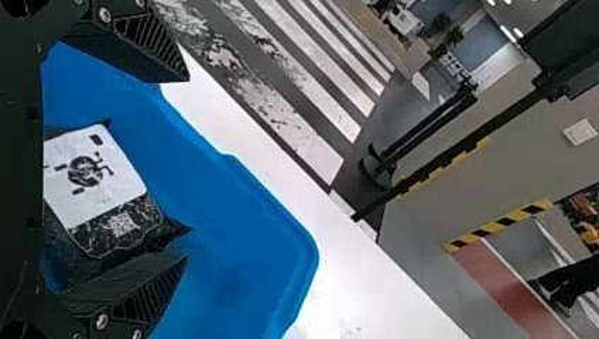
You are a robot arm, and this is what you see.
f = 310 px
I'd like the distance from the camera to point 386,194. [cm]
161.1 cm

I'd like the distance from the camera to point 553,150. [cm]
189.8 cm

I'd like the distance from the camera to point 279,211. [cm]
26.2 cm

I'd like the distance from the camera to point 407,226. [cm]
226.8 cm

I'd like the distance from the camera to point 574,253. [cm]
551.3 cm

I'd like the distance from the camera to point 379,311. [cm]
38.2 cm

